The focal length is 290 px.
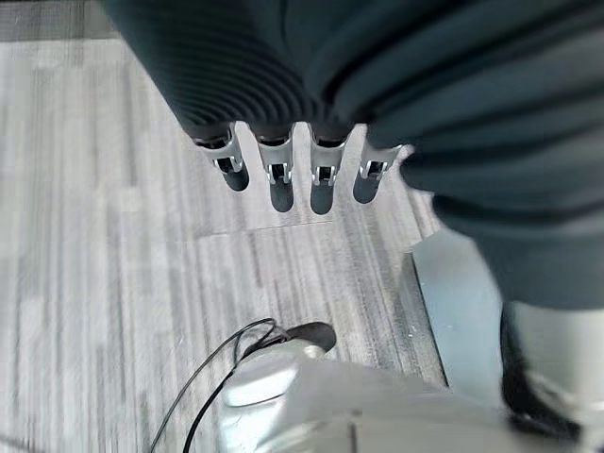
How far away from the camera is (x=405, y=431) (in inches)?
5.39

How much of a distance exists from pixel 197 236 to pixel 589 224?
1.914 feet

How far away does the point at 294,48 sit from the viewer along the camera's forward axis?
0.062m

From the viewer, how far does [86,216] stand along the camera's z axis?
55.8 cm

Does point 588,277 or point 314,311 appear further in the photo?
point 314,311

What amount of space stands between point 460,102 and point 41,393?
0.683 m

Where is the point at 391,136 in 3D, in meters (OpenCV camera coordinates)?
(0.022, -0.029, 0.080)

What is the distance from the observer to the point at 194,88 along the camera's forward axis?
7.8cm

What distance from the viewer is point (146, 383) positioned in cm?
50.6

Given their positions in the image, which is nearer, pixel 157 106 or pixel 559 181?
pixel 559 181

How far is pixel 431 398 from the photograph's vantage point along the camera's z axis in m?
0.156

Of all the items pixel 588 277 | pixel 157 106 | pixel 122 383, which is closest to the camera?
pixel 588 277

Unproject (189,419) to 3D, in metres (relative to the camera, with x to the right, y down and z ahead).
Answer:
(-0.202, 0.299, 0.502)

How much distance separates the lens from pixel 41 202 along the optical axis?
55.0cm

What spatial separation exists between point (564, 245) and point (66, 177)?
0.734 metres

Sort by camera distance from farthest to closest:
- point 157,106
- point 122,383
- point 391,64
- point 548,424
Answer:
point 157,106, point 122,383, point 548,424, point 391,64

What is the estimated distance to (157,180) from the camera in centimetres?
59.4

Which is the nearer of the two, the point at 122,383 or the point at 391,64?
the point at 391,64

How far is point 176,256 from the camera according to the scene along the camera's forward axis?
56.5 centimetres

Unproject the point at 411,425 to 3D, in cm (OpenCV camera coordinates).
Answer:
(4.8, 8.5, 13.9)

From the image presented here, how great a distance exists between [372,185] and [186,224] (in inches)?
19.53

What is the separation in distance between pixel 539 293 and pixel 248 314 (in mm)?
513

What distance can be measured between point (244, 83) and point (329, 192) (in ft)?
0.364
